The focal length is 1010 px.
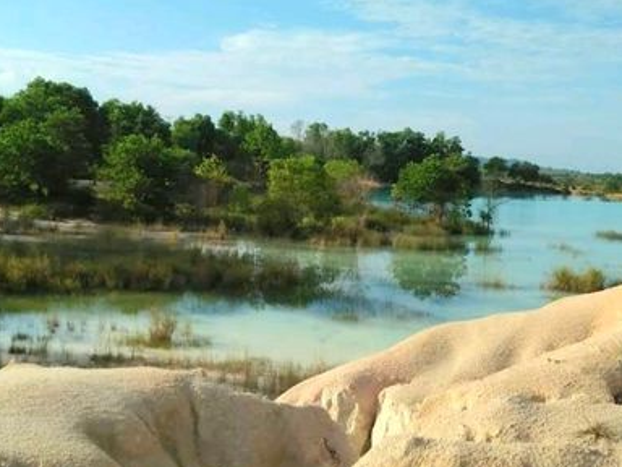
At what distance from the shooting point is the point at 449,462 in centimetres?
574

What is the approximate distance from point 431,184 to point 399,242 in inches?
500

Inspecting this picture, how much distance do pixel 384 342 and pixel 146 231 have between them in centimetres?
2281

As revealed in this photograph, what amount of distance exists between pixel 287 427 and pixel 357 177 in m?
52.6

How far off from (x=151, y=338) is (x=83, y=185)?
33.8m

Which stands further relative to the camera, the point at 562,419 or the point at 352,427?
the point at 352,427

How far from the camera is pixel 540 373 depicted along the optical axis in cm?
897

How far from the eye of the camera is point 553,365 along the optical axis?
9.14 m

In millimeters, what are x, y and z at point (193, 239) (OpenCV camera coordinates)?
(-4784, 246, 41618)

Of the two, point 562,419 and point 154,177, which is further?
point 154,177

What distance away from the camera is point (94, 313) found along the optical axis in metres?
24.0

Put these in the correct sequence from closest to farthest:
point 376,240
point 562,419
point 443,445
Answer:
point 443,445 < point 562,419 < point 376,240

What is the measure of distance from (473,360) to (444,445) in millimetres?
5236

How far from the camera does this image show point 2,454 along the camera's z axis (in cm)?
641

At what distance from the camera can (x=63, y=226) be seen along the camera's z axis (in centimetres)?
4286

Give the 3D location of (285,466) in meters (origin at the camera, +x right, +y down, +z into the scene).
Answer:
(-0.21, 1.94, 8.33)

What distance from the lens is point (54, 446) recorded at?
21.5 ft

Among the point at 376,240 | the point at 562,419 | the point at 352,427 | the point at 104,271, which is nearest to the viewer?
the point at 562,419

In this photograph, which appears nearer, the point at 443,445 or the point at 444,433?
the point at 443,445

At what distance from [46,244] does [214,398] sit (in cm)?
2689

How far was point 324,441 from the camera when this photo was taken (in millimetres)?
8734

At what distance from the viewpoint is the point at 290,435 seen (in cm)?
849

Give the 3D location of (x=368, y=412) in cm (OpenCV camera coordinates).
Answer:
(62, 195, 1088)
